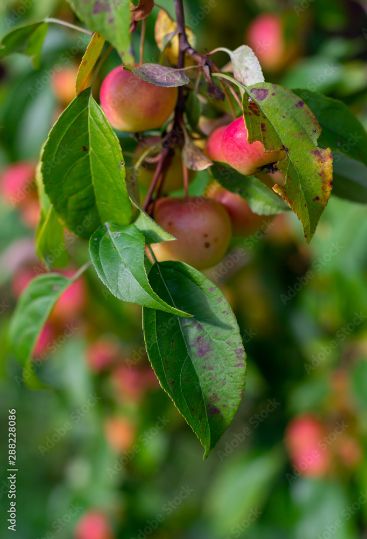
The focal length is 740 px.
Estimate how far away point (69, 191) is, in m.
0.350
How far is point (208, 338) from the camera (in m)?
0.329
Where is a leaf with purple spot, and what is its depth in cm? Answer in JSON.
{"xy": [196, 350], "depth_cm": 32.9}
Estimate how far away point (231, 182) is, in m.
0.376
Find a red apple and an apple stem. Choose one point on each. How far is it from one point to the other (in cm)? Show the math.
Red apple: at (192, 230), depth ≈ 36.5 cm
Apple stem: at (156, 177), depth ≈ 36.9 cm
Offset in the image plane ≈ 3.2 cm
Depth offset = 36.9 − 36.5 = 0.4 cm
Distance = √(offset in the image plane² + depth offset²) = √(3.2² + 0.4²) = 3.2 cm
